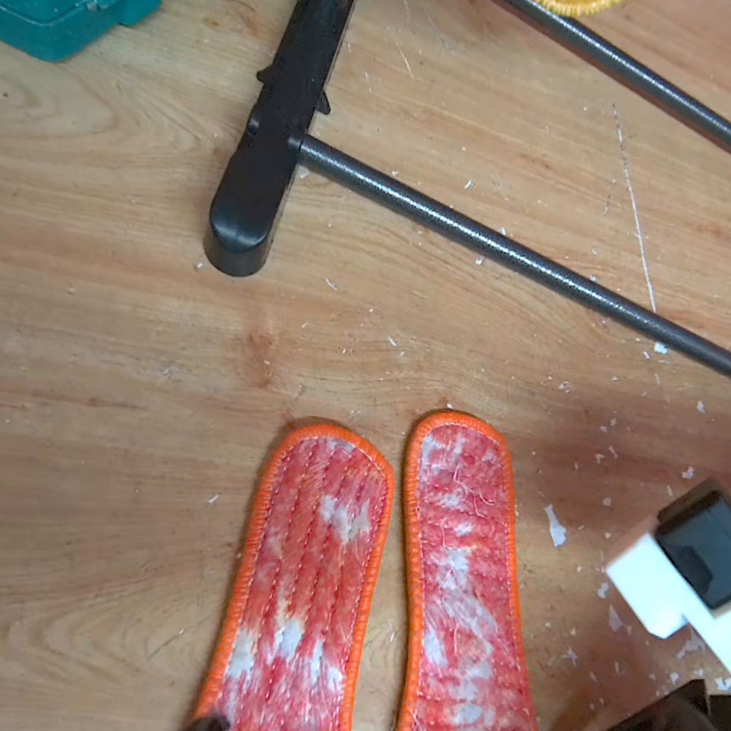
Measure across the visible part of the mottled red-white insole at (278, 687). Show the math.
Physical size: about 5.6 cm
Edge pixels: (207, 681), (353, 695)
Apparent size = sqrt((353 - 207)^2 + (695 - 681)^2) = 147 px
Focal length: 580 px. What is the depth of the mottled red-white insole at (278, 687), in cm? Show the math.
Distance from the camera = focal length * physical size / apparent size = 580 * 5.6 / 147 = 22.1 cm
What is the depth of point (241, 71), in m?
0.296
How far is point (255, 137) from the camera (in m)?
0.261
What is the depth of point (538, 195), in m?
0.356
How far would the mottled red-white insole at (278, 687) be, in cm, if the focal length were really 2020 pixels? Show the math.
Distance from the camera = focal length * physical size / apparent size = 2020 * 5.6 / 147 = 77.0 cm
